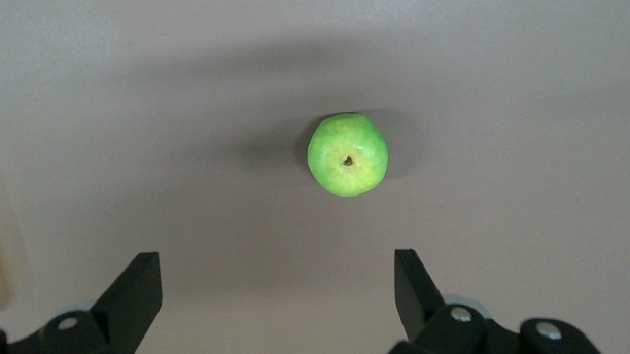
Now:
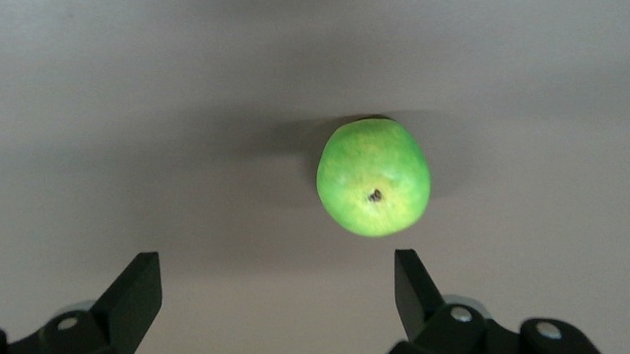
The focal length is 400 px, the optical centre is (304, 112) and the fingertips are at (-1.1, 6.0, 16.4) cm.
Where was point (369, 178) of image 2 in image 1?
[343, 148]
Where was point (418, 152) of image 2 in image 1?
[378, 133]
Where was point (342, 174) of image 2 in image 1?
[324, 146]
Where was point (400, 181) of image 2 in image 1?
[365, 149]
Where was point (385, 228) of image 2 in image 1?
[356, 186]
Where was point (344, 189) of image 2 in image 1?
[326, 156]
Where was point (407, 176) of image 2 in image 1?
[369, 146]
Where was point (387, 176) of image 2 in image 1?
[355, 146]
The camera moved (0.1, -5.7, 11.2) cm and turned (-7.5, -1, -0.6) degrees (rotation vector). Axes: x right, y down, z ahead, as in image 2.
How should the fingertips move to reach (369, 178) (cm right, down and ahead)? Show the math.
Same point in image 1: (343, 148)
Lens distortion: small
Corrected for the turn = (343, 148) rotated by (7.5, 1, 0.6) degrees = (350, 96)
Shift in y = 96 - 178 = -82 px
Pixels from centre = 96 - 112 = -16 px
Depth = (focal length · move down - pixels from centre · move ahead) / shift = (400 · (-5.7) - (-16) · 11.2) / (-82) = (-2280 - (-179.2)) / (-82) = -2100.8 / (-82) = 25.6 cm
Right of the camera = (x - centre x) · depth / focal length = (369 - 304) · 25.6 / 400 = 4.2 cm
Down from the camera = (y - centre y) · depth / focal length = (178 - 112) · 25.6 / 400 = 4.2 cm
Offset = (right, down, depth) - fingertips = (4.2, 4.2, 25.6) - (-1.1, 6.0, 16.4) = (5.3, -1.8, 9.2) cm
Between the fingers? no
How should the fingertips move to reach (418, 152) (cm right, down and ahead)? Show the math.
Same point in image 1: (378, 133)
Lens distortion: small
Corrected for the turn = (378, 133) rotated by (7.5, 1, 0.6) degrees = (385, 81)
Shift in y = 81 - 152 = -71 px
Pixels from centre = 81 - 112 = -31 px
Depth = (focal length · move down - pixels from centre · move ahead) / shift = (400 · (-5.7) - (-31) · 11.2) / (-71) = (-2280 - (-347.2)) / (-71) = -1932.8 / (-71) = 27.2 cm
Right of the camera = (x - centre x) · depth / focal length = (418 - 304) · 27.2 / 400 = 7.8 cm
Down from the camera = (y - centre y) · depth / focal length = (152 - 112) · 27.2 / 400 = 2.7 cm
Offset = (right, down, depth) - fingertips = (7.8, 2.7, 27.2) - (-1.1, 6.0, 16.4) = (8.9, -3.3, 10.8) cm
Between the fingers? no
